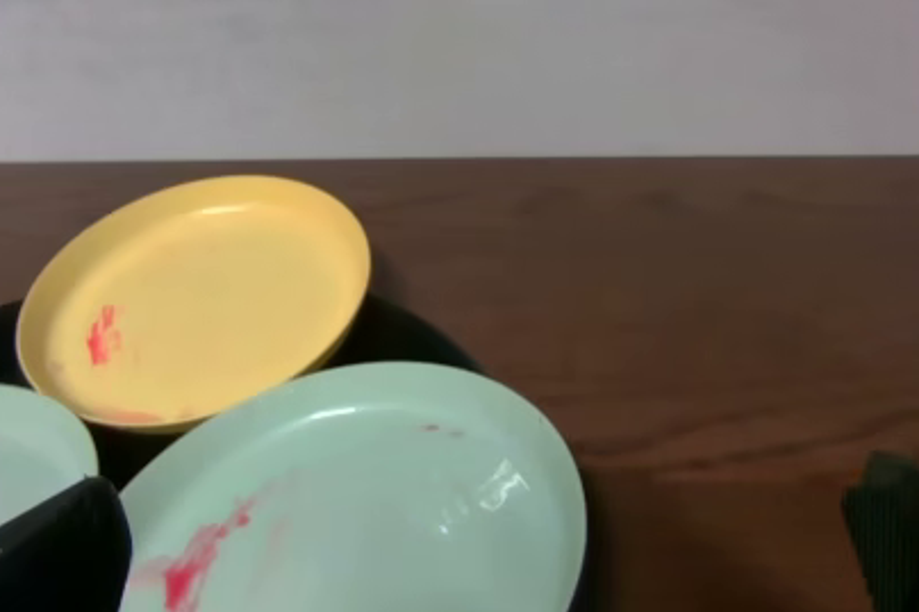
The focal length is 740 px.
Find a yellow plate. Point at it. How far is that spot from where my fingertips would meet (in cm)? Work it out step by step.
Where the fingertips would meet: at (467, 527), depth ≈ 9.5 cm
Yellow plate: at (194, 301), depth ≈ 40.4 cm
Forward = object depth - fingertip depth = 40.4 - 9.5 = 30.9 cm
Right of the fingertips ≈ -15.0 cm
Down from the fingertips ≈ -1.0 cm
Total distance = √(forward² + right² + down²) = √(30.9² + (-15.0)² + (-1.0)²) = 34.4 cm
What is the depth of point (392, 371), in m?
0.328
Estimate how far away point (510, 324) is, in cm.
42.0
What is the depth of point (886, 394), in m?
0.358
